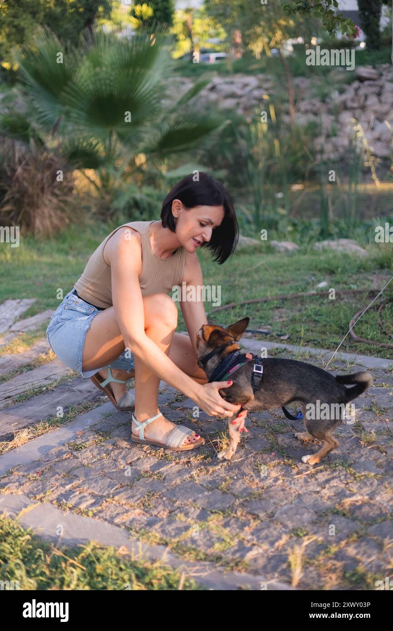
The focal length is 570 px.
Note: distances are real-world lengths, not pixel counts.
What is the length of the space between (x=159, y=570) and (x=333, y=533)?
0.76 metres

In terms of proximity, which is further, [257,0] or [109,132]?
[257,0]

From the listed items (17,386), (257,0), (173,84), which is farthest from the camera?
(257,0)

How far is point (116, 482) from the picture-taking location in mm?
2887

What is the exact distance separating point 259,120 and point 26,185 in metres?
6.26

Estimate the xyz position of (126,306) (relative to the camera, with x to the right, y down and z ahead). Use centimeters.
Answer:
(-37, -5, 297)

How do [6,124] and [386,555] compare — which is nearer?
[386,555]

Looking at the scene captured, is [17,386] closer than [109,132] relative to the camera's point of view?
Yes

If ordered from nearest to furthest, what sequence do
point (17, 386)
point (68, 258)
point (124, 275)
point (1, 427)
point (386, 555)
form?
point (386, 555), point (124, 275), point (1, 427), point (17, 386), point (68, 258)

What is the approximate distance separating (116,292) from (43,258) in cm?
563

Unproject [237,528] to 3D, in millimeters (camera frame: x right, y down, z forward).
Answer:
(180, 933, 2479)

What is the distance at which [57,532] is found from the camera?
99.6 inches

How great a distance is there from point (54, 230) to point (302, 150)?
7.74 metres

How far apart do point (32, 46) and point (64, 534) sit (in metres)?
9.44

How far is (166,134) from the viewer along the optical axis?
10.1 m

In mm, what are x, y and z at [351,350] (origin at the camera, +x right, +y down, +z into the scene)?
(1219, 273, 4453)

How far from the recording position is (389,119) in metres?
18.2

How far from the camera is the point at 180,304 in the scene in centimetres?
351

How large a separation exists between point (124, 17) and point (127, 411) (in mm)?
19864

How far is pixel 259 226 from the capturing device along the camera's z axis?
9.59 m

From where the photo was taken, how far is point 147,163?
11.2 meters

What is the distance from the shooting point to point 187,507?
2646mm

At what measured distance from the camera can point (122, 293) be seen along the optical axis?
9.80 ft
